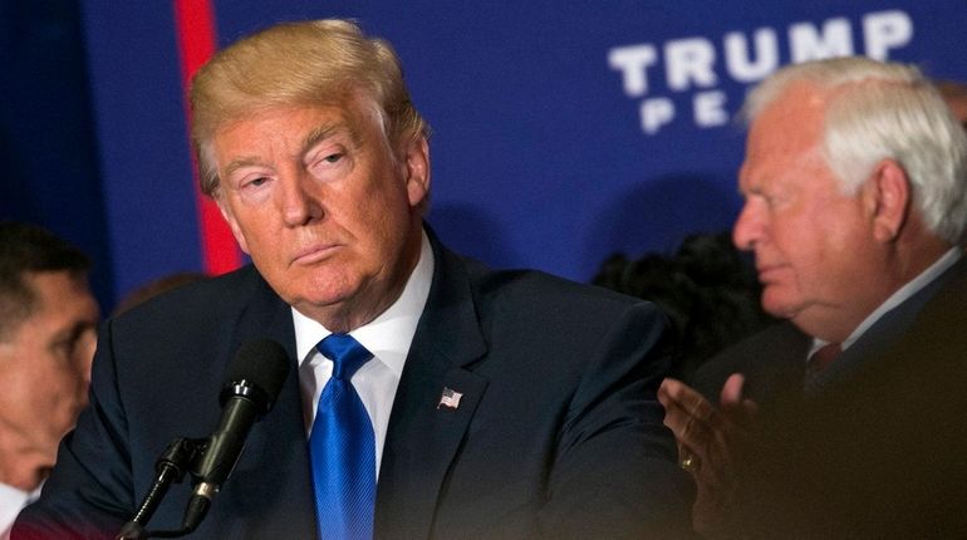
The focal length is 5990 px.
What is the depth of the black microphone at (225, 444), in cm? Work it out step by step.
Edge pixels: (275, 341), (182, 529)
Real size across the line of sight ≈ 18.1 cm
Size in pixels = √((275 − 182)² + (529 − 341)²) = 210 px
Depth = focal length × real size / size in pixels = 5990 × 18.1 / 210 = 516.3 cm
